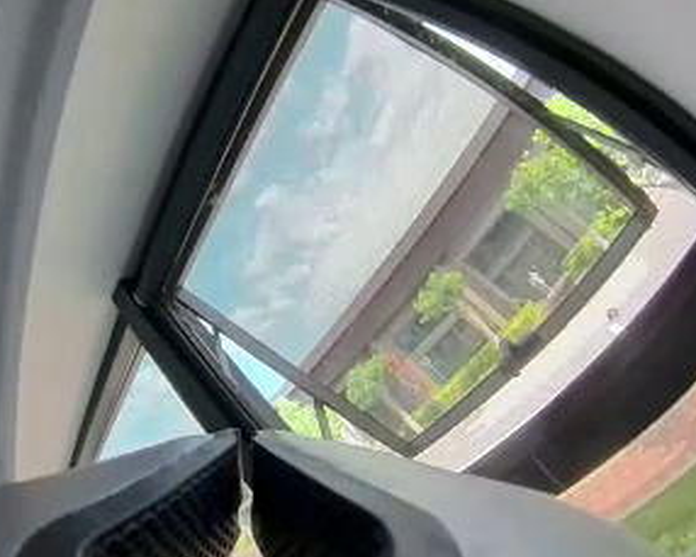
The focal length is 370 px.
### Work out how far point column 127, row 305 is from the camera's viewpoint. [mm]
763

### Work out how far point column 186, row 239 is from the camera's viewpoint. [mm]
746

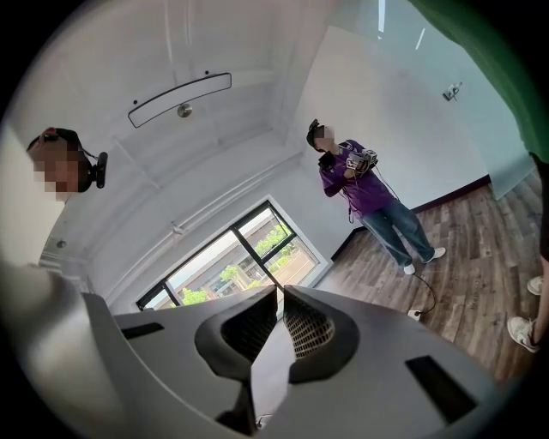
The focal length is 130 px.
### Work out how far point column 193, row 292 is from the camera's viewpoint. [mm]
1871

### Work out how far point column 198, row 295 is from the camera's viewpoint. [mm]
1882

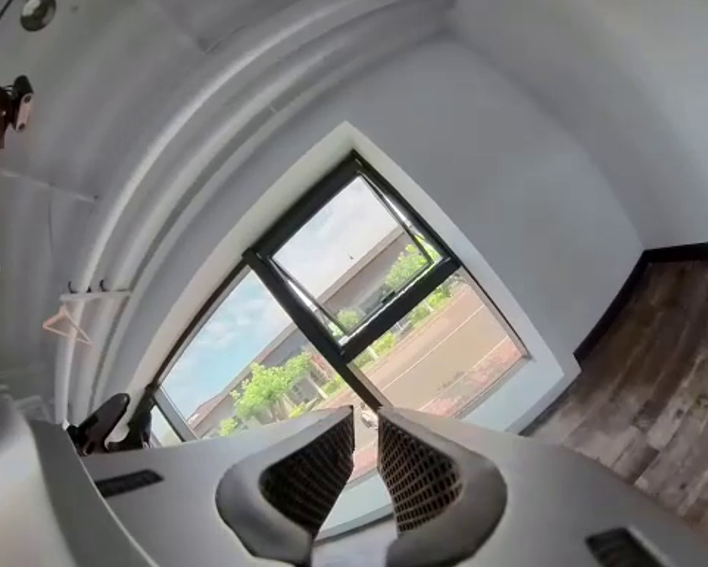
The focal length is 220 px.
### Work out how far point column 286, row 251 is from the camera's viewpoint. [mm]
1344

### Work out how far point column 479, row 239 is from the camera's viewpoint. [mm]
873

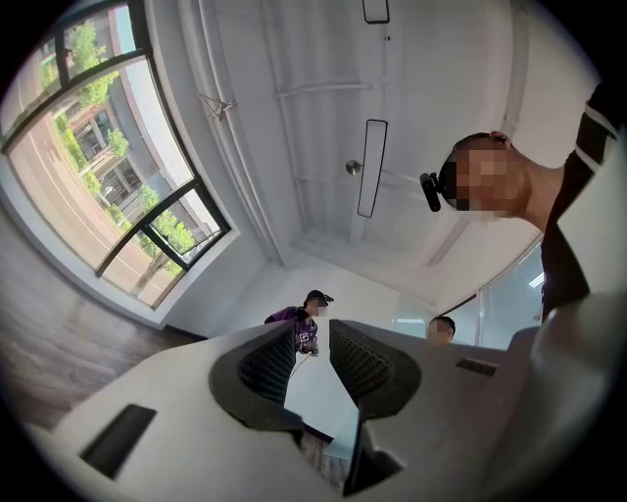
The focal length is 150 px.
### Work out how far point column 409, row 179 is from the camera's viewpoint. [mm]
1626

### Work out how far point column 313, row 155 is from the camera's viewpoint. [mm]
2085

